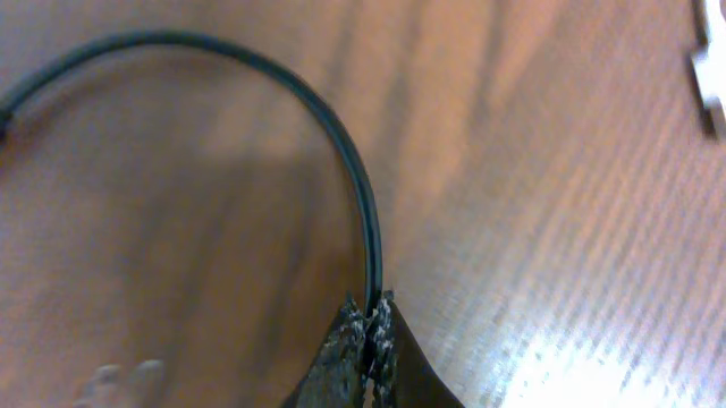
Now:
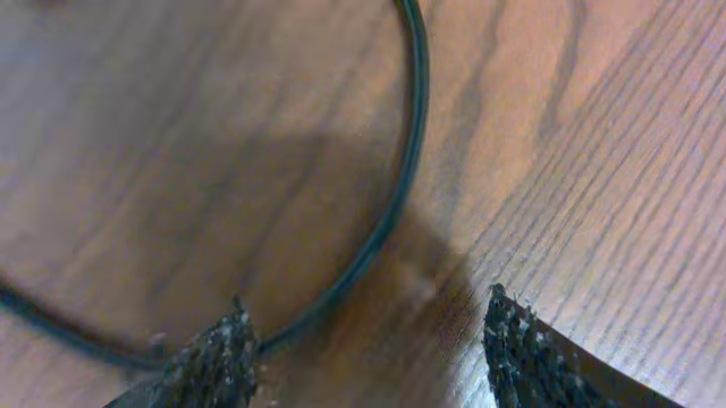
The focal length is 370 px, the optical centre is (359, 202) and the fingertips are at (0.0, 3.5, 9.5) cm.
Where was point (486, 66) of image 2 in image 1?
[410, 61]
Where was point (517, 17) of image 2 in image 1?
[438, 7]
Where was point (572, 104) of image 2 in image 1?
[500, 91]
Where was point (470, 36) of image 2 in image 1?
[392, 32]
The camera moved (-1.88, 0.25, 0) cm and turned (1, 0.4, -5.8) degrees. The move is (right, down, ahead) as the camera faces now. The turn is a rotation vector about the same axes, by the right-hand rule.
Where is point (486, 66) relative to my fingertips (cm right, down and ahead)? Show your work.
Same point in image 1: (410, 61)
Lens distortion: small
With the camera's turn undone = (410, 61) rotated by (-1, -0.4, 5.8) degrees = (421, 74)
Shift in x = 421 - 486 = -65 px
Pixels from centre = 421 - 359 = 62 px
Depth = (focal length × move right - pixels from centre × move ahead) / shift = (370 × (-1.88) - 62 × 0) / (-65) = (-695.6 - 0) / (-65) = -695.6 / (-65) = 10.7 cm
Right of the camera = (x - centre x) × depth / focal length = (486 - 359) × 10.7 / 370 = 3.7 cm
Down from the camera = (y - centre y) × depth / focal length = (66 - 202) × 10.7 / 370 = -3.9 cm
Offset = (right, down, depth) - fingertips = (3.7, -3.9, 10.7) - (0.0, 3.5, 9.5) = (3.7, -7.4, 1.2) cm
Between the fingers? no
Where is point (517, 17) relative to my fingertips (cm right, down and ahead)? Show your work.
Same point in image 1: (438, 7)
Lens distortion: small
With the camera's turn undone = (438, 7) rotated by (-1, -0.4, 5.8) degrees = (453, 24)
Shift in x = 453 - 517 = -64 px
Pixels from centre = 453 - 359 = 94 px
Depth = (focal length × move right - pixels from centre × move ahead) / shift = (370 × (-1.88) - 94 × 0) / (-64) = (-695.6 - 0) / (-64) = -695.6 / (-64) = 10.9 cm
Right of the camera = (x - centre x) × depth / focal length = (517 - 359) × 10.9 / 370 = 4.7 cm
Down from the camera = (y - centre y) × depth / focal length = (17 - 202) × 10.9 / 370 = -5.5 cm
Offset = (right, down, depth) - fingertips = (4.7, -5.5, 10.9) - (0.0, 3.5, 9.5) = (4.7, -9.0, 1.4) cm
Between the fingers? no
